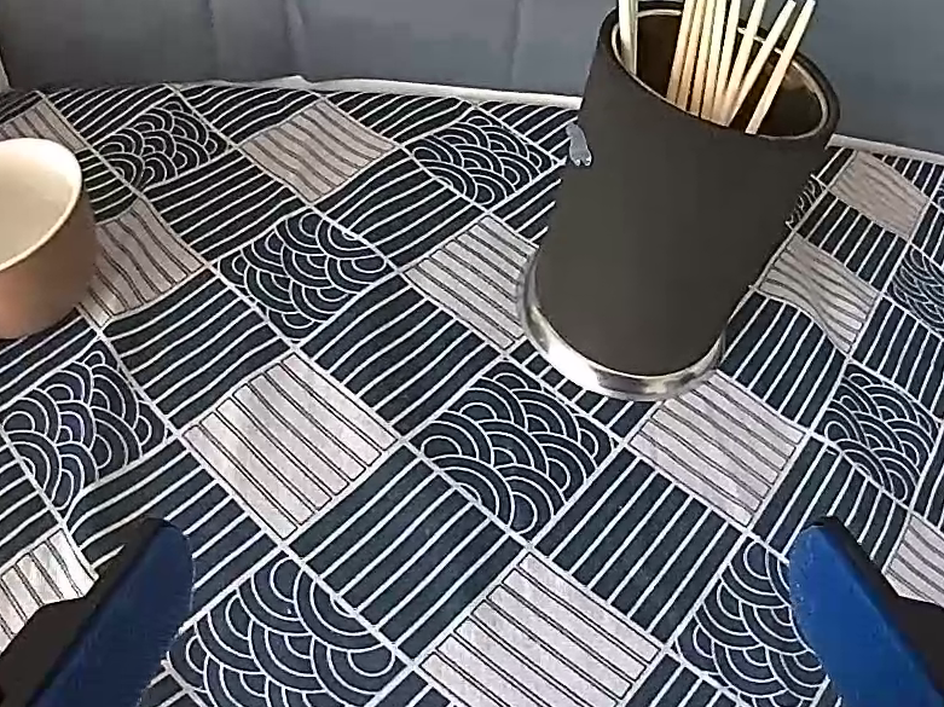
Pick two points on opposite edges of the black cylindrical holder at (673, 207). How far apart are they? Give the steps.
Actual size ≈ 9.9 cm
Edge pixels: (567, 166), (769, 257)
Apparent size = √((769 − 567)² + (257 − 166)²) = 222 px
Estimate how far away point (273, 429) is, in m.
0.34
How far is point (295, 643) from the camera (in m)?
0.27
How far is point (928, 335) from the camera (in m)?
0.44
